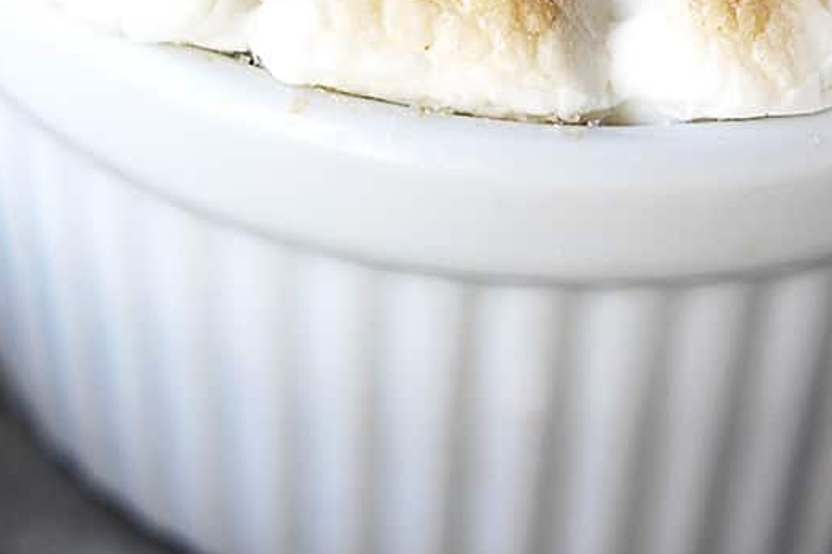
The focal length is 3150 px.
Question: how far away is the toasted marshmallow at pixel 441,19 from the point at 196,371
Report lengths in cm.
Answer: The toasted marshmallow at pixel 441,19 lies at a distance from the point at 196,371 of about 3.9 centimeters.

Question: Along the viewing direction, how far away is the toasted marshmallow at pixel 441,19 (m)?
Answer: From the viewpoint of this photo, the toasted marshmallow at pixel 441,19 is 0.213 meters away.

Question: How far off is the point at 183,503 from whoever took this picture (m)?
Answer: In camera coordinates, the point at 183,503 has a depth of 0.246 meters.

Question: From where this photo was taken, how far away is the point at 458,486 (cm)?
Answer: The point at 458,486 is at a depth of 23.2 centimeters.

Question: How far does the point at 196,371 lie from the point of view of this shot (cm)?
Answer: In this image, the depth of the point at 196,371 is roughly 23.5 centimeters.

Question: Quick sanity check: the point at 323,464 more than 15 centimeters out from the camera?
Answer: yep

